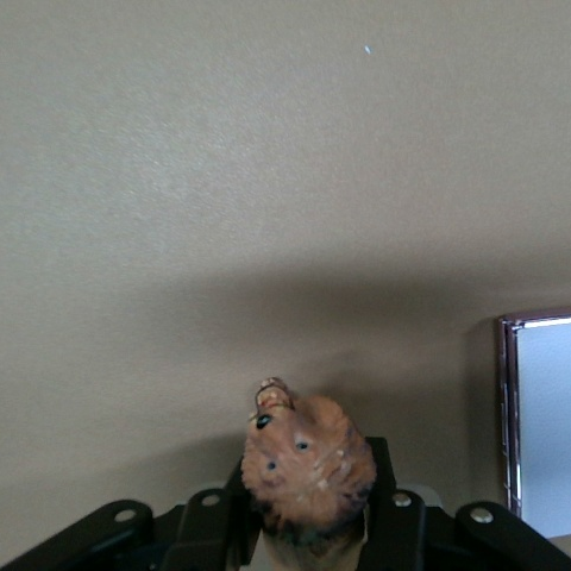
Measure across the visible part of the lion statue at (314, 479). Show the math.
True size: about 3.3 cm
Opposite edges: (242, 468), (371, 488)
Size in pixels = sqrt((371 - 242)^2 + (488 - 468)^2) = 131 px
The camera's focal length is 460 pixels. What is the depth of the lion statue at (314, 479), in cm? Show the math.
Depth = focal length * true size / size in pixels = 460 * 3.3 / 131 = 11.6 cm
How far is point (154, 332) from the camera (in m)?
0.167
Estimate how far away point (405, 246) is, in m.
0.173
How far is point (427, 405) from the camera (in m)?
0.181
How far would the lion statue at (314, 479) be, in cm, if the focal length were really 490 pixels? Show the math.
Depth = focal length * true size / size in pixels = 490 * 3.3 / 131 = 12.3 cm
